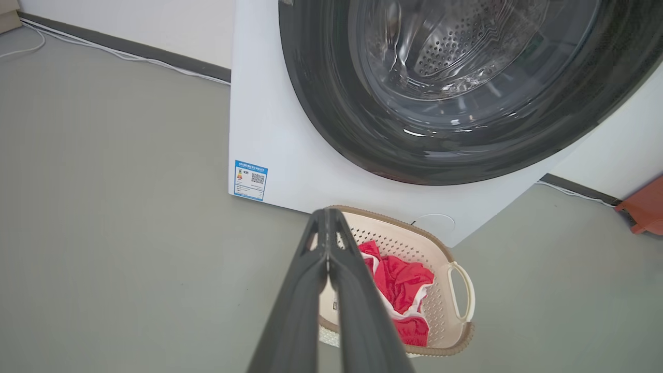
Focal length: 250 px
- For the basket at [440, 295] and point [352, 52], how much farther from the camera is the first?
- 139 millimetres
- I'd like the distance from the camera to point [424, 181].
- 493 millimetres
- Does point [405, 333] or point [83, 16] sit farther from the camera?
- Point [83, 16]
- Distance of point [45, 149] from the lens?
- 559 millimetres
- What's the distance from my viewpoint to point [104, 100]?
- 721 millimetres
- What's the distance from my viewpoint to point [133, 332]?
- 402 millimetres
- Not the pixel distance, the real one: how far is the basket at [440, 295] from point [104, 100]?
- 1024 millimetres
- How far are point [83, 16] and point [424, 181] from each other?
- 1372 millimetres
